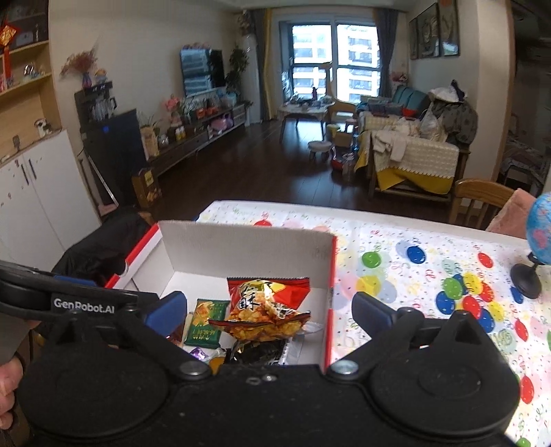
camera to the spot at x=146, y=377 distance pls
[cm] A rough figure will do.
5
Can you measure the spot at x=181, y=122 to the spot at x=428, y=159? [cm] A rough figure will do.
269
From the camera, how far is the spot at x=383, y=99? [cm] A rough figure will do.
352
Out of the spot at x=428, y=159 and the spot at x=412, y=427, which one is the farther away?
spot at x=428, y=159
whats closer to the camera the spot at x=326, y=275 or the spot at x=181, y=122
spot at x=326, y=275
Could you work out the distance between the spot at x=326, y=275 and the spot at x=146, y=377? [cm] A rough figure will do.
34
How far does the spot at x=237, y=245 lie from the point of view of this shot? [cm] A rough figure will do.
38
